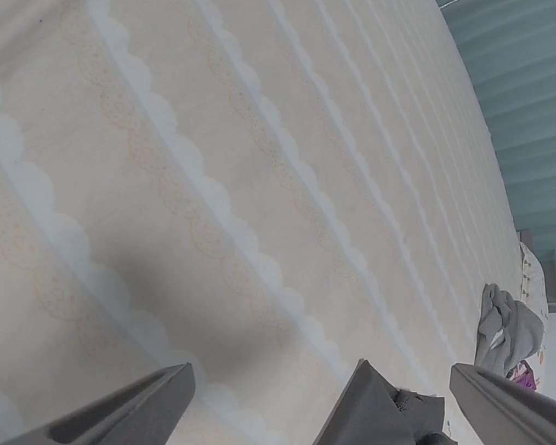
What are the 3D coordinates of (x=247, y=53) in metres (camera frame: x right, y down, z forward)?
(-0.026, -0.128, 0.200)

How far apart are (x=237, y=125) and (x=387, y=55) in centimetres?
31.1

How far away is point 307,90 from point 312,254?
0.469 feet

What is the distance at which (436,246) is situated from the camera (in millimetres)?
357

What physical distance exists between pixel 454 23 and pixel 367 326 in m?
1.477

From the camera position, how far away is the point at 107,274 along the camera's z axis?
0.412 feet

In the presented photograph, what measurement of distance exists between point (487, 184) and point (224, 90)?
2.696 ft

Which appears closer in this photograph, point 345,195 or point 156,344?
point 156,344

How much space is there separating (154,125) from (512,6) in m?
1.537

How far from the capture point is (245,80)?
7.70 inches

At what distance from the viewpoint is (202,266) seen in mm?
157

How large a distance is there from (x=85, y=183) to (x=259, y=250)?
0.346 ft

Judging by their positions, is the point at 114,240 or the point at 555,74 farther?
the point at 555,74

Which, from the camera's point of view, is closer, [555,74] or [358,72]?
[358,72]

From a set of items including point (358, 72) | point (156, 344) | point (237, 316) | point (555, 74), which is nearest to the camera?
point (156, 344)

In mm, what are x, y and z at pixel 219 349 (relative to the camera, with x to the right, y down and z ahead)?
(-35, 71, 153)

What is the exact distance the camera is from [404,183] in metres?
0.324

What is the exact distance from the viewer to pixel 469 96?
78.4 centimetres

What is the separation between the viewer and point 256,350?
16.7 centimetres

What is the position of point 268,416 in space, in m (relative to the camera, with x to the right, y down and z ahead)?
(-0.009, 0.125, 0.162)

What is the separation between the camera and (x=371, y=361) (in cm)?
23.2

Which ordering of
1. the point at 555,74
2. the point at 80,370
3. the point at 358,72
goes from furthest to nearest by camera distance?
the point at 555,74 → the point at 358,72 → the point at 80,370

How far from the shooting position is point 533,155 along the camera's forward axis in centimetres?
107.0
